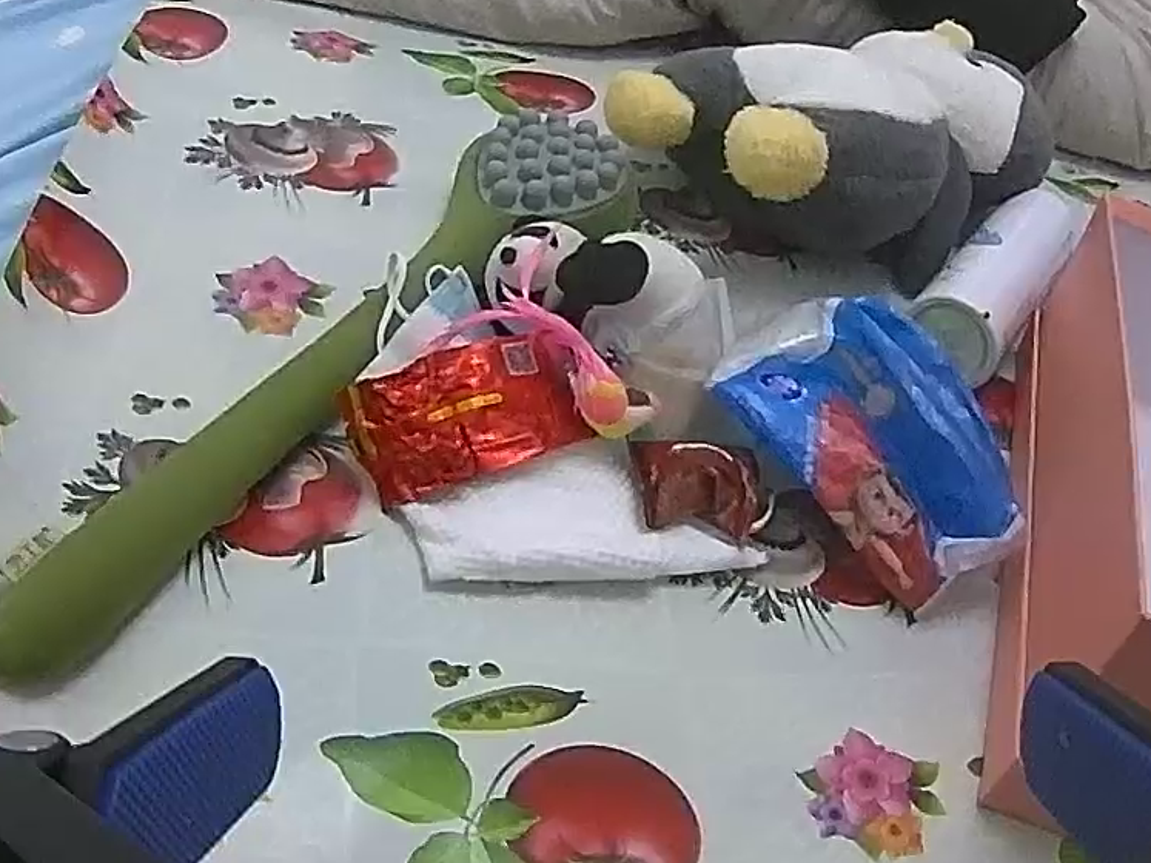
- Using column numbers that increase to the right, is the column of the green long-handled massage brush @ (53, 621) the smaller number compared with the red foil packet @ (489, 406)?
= yes
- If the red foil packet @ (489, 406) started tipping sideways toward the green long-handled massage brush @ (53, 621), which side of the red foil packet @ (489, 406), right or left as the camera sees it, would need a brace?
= left
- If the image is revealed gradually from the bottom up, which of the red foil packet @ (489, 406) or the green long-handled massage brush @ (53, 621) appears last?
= the red foil packet
